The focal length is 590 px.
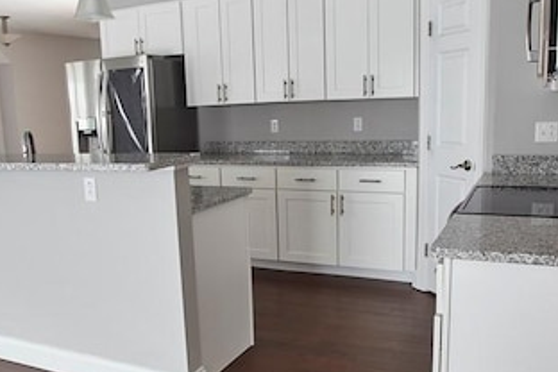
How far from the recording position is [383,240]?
4.19 metres

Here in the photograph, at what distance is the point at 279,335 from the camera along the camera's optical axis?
10.9ft

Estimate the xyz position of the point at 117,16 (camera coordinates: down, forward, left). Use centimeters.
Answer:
(-148, 518, 143)

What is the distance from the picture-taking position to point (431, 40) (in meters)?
3.86

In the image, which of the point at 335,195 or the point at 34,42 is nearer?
the point at 335,195

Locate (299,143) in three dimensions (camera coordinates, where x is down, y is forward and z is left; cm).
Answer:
(-34, 494, -16)

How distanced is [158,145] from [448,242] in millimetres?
3452

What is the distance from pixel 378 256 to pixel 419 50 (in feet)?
4.73

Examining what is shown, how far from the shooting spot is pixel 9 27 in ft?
28.1

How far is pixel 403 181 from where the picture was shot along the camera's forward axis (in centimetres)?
407

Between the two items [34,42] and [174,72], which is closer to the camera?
[174,72]

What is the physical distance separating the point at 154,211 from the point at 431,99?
218 centimetres

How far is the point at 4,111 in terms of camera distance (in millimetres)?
8869

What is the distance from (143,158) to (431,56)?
7.01 feet

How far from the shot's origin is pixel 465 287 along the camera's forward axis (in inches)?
67.4

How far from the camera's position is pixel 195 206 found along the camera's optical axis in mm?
2663

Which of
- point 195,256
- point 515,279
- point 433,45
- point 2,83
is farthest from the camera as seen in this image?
point 2,83

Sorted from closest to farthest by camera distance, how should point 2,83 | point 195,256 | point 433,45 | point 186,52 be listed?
point 195,256 < point 433,45 < point 186,52 < point 2,83

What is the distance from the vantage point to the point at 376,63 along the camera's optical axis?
4.26 meters

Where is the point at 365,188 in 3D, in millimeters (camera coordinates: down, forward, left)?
(27, 4187, -604)

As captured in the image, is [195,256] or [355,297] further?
[355,297]

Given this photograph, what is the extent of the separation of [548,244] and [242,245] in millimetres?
1646

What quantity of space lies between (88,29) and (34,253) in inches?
286
